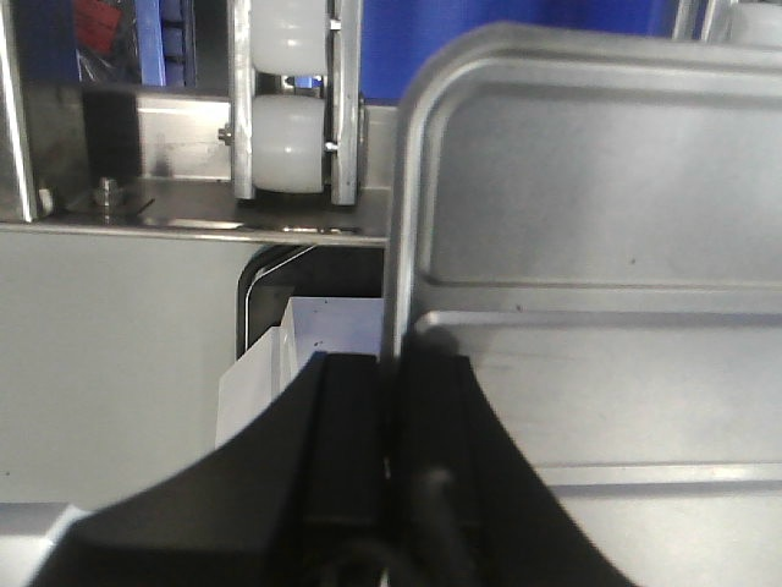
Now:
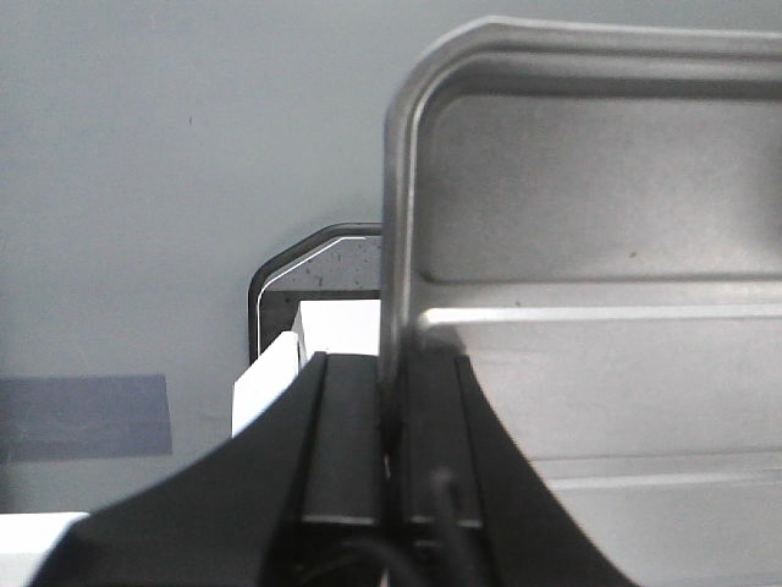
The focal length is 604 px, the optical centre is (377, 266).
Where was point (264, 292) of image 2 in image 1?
[254, 286]
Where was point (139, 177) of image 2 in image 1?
hidden
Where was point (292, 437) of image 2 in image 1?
on the gripper
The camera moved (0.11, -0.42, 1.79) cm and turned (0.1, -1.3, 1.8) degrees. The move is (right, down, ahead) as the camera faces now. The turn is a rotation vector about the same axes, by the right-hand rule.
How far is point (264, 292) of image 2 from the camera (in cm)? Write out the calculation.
Match in image 1: (254, 286)
Lens distortion: small
Corrected for the turn = (254, 286) rotated by (-0.1, 1.3, -1.8) degrees = (269, 291)
Parallax in x = 269 - 264 = 5 px, too small to triangulate
Estimated depth ≈ 110.2 cm
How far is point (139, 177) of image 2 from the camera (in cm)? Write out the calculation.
Match in image 1: hidden, so can't triangulate
Estimated depth ≈ 94.0 cm
